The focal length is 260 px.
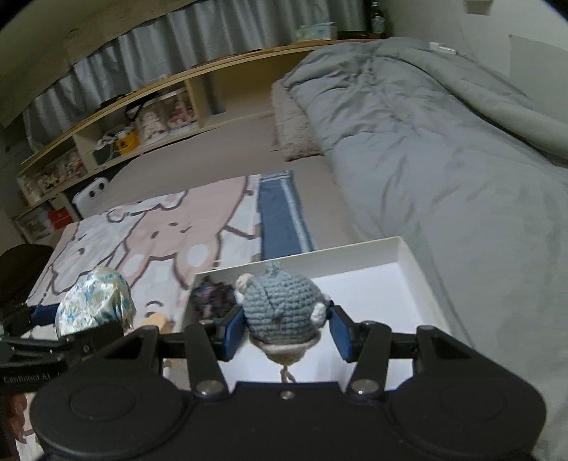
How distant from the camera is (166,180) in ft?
2.65

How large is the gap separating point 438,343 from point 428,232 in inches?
10.81

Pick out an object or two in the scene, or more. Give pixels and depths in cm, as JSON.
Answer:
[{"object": "white tray", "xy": [408, 255], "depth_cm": 33.2}]

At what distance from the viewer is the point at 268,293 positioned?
0.12 m

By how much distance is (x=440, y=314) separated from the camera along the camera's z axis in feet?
0.83

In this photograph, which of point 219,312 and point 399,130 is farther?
point 399,130

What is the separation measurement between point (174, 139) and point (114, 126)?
0.54 meters

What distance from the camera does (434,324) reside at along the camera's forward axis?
26.7 centimetres

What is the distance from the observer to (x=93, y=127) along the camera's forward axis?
1.09 m

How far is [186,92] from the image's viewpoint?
3.234ft

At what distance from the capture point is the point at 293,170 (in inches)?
28.18

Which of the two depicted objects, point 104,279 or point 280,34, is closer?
point 104,279

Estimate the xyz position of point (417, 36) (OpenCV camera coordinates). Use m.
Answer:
(0.571, -0.935, 0.795)

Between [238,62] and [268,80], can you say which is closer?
[238,62]

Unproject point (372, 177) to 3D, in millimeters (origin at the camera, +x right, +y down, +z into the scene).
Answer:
(148, -123, 446)

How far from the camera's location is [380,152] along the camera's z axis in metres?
0.47

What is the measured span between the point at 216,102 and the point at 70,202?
1102mm

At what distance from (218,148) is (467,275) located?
0.90 m
